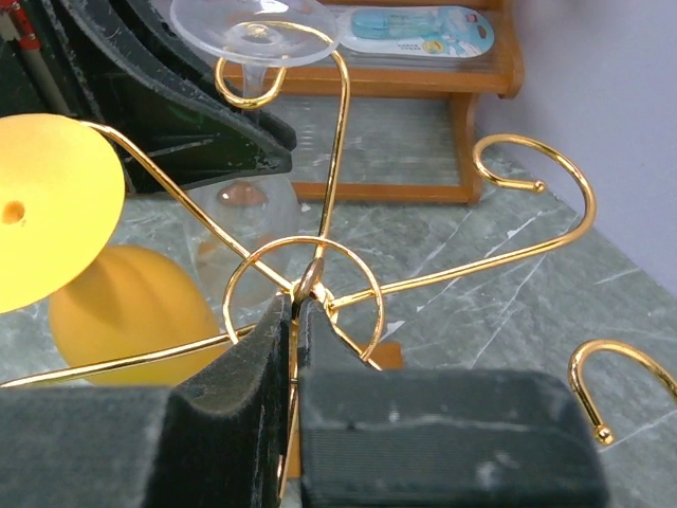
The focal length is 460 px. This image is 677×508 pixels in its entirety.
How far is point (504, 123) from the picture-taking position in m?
0.61

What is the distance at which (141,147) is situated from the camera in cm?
21.3

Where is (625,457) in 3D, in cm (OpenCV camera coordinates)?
(28.1, 19.9, 45.9)

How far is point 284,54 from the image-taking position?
0.19 meters

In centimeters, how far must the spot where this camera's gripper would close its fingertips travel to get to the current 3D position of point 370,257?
39.0

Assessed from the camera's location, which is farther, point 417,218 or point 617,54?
point 417,218

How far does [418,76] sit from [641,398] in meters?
0.40

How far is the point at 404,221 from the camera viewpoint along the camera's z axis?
22.08 inches

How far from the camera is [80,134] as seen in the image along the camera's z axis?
156mm

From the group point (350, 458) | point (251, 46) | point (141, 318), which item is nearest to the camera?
point (350, 458)

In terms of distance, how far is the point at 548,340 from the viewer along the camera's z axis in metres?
0.51

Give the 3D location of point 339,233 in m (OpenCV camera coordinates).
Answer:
(0.000, -0.025, 0.546)

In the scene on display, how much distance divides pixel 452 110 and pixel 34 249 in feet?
1.89

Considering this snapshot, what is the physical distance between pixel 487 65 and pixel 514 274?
23.3cm

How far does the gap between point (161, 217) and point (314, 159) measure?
203 mm

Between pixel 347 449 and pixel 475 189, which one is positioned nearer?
pixel 347 449

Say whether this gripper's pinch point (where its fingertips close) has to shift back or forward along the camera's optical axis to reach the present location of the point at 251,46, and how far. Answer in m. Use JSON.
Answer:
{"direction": "forward", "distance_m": 0.042}

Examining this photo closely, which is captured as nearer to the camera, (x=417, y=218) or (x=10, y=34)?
(x=10, y=34)

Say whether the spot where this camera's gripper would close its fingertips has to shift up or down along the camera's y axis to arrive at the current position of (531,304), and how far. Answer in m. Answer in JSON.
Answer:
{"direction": "down", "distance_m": 0.038}

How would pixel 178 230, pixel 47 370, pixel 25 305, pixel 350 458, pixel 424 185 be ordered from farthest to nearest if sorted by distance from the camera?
pixel 424 185 → pixel 178 230 → pixel 47 370 → pixel 25 305 → pixel 350 458

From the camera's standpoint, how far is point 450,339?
19.61 inches

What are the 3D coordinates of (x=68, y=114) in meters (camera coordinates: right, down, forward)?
(-0.113, -0.058, 0.185)

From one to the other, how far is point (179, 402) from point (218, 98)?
0.671 ft

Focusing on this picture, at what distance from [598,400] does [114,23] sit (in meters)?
0.53

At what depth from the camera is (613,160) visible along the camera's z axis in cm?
52.1

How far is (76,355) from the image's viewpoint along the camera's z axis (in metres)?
0.22

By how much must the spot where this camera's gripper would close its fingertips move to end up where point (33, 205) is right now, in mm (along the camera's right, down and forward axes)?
(-88, -34, -4)
